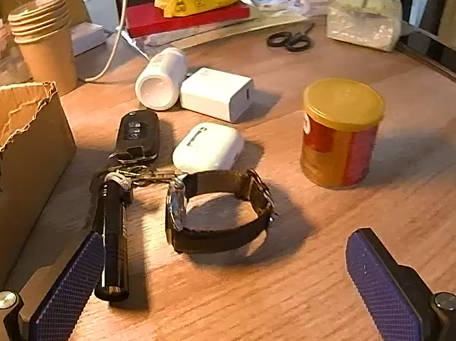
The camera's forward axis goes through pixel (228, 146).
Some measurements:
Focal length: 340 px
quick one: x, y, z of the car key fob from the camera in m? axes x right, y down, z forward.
(-0.071, -0.006, 0.274)
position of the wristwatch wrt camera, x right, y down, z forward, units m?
(-0.003, 0.051, 0.224)
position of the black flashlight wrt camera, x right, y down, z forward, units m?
(-0.068, 0.063, 0.192)
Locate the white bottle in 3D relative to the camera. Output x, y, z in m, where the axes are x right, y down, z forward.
(-0.059, -0.054, 0.303)
